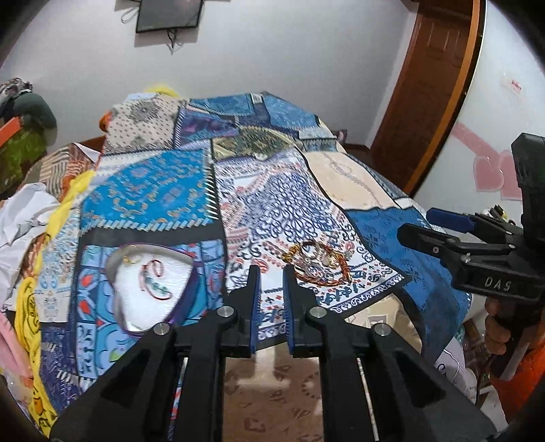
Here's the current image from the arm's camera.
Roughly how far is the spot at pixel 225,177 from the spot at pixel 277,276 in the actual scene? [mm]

208 mm.

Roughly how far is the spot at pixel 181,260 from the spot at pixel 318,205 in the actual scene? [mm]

187 mm.

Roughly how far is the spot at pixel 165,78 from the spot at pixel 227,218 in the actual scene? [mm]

1357 mm.

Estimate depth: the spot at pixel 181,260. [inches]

7.5 in.

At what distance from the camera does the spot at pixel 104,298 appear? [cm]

16.1 cm.

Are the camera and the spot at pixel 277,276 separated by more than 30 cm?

No.

